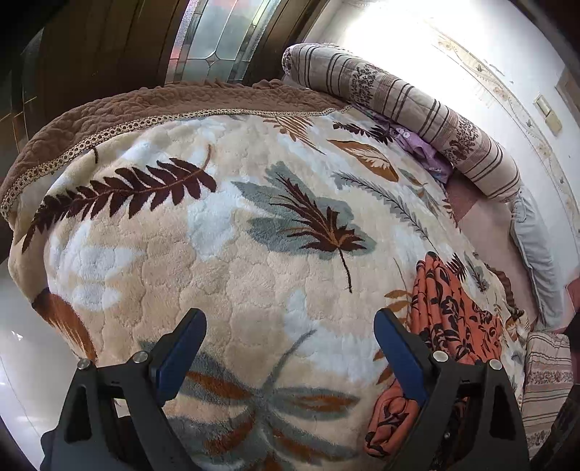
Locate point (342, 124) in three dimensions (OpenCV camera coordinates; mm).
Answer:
(128, -299, 463)

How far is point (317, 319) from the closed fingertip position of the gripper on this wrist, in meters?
0.04

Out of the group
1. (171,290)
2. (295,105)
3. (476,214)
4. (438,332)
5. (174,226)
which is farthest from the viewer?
(476,214)

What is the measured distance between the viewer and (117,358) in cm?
9.5

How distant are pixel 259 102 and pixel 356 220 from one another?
284 millimetres

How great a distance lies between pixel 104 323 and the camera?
10.0cm

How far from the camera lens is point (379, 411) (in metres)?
0.13

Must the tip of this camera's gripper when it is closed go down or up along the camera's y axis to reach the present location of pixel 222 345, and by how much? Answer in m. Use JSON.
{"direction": "down", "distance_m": 0.026}

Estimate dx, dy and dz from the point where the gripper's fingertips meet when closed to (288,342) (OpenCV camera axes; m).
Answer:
(0.000, 0.030, 0.014)

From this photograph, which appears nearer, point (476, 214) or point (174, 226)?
point (174, 226)

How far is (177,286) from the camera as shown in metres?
0.13

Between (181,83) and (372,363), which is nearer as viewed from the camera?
(372,363)

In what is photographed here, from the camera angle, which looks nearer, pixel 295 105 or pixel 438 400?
pixel 438 400

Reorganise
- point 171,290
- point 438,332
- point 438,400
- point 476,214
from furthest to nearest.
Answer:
1. point 476,214
2. point 438,332
3. point 171,290
4. point 438,400

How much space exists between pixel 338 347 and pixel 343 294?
0.05m

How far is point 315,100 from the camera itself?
1.479 feet

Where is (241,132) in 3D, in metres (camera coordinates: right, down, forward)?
(-0.061, -0.150, 0.254)

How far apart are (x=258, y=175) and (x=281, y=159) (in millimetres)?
57

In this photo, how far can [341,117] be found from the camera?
1.536 ft

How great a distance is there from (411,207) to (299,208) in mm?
284

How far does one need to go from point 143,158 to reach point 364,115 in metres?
0.57

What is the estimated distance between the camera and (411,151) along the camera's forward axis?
50.1cm

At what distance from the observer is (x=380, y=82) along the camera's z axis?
0.39m

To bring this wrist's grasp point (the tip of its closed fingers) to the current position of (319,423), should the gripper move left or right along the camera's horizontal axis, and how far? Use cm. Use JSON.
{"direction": "right", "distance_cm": 2.1}

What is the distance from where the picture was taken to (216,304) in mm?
139

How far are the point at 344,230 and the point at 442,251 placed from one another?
0.919 feet

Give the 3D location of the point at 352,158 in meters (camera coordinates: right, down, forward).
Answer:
(0.117, -0.168, 0.374)
